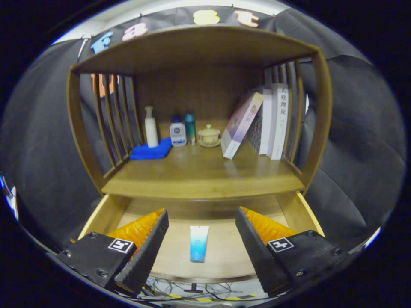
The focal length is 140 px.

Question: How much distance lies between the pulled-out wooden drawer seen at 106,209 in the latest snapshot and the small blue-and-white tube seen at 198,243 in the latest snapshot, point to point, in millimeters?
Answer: 254 mm

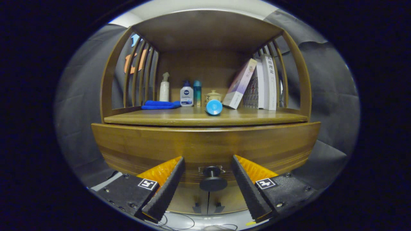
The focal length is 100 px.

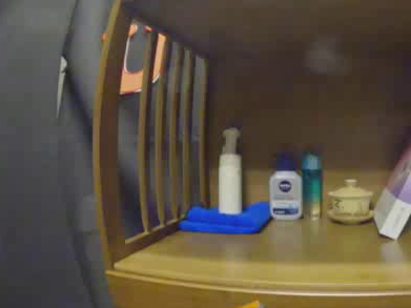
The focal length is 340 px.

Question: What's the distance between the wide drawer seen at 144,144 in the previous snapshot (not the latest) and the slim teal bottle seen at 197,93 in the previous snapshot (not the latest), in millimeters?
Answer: 384 mm

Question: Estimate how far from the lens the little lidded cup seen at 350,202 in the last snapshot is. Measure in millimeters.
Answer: 535 mm

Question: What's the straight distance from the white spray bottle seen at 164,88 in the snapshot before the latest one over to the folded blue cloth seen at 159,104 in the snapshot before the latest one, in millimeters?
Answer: 132 mm

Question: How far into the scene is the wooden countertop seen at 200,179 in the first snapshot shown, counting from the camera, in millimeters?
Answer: 331 mm

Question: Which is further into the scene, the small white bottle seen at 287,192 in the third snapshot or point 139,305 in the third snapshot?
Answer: the small white bottle seen at 287,192 in the third snapshot

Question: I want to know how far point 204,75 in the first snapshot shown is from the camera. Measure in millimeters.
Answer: 446 mm

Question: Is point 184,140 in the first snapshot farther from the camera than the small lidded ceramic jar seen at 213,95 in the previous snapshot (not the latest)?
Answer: yep

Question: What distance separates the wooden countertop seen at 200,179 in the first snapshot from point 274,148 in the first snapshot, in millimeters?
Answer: 248 mm

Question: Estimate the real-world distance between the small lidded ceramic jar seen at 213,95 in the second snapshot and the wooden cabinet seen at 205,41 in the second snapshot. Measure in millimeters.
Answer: 318 mm

